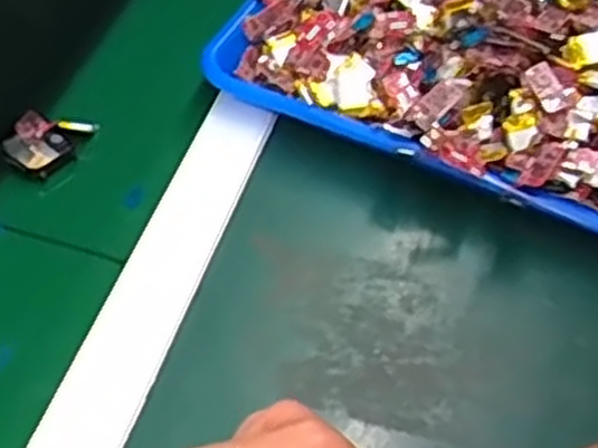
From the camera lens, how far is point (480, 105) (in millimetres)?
508

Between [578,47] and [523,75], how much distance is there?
41 mm

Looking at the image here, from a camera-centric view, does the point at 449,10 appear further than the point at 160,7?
No

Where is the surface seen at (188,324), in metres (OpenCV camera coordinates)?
(-0.056, 0.051, 0.450)

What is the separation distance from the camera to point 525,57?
1.656 feet

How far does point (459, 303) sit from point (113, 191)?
21.0 cm

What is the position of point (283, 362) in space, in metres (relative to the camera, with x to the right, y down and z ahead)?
(-0.008, 0.070, 0.449)

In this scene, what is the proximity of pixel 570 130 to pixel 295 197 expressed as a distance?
160mm

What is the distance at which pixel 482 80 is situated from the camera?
0.513m

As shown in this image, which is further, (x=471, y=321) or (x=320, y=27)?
(x=320, y=27)

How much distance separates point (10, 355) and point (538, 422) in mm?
264

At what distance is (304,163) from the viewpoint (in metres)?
0.538

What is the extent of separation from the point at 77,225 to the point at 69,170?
4.5cm

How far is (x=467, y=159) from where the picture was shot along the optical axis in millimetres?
497

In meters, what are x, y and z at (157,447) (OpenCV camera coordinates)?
(-0.066, 0.104, 0.413)

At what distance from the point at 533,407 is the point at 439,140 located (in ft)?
0.498

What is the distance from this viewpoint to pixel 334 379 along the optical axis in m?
0.447

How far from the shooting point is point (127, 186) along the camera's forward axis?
1.730 feet

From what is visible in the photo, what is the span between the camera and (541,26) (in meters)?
0.511

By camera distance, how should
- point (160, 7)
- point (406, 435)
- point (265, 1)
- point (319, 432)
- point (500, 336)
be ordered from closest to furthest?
1. point (319, 432)
2. point (406, 435)
3. point (500, 336)
4. point (265, 1)
5. point (160, 7)

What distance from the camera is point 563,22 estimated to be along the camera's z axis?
1.667ft

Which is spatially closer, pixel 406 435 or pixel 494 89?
pixel 406 435

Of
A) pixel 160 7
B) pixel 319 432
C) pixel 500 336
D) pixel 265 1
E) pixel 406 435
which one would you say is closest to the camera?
pixel 319 432
